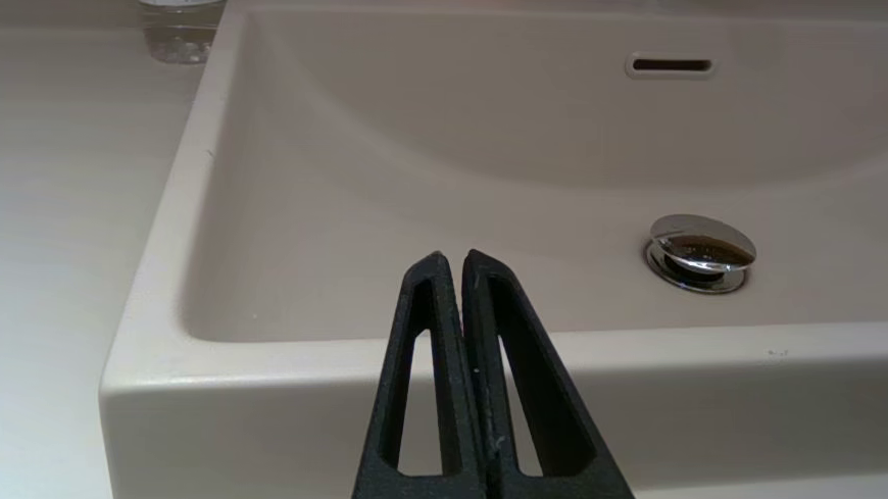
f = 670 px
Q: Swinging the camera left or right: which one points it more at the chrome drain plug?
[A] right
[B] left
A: [A] right
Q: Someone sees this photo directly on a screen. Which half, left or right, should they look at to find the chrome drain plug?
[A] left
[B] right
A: [B] right
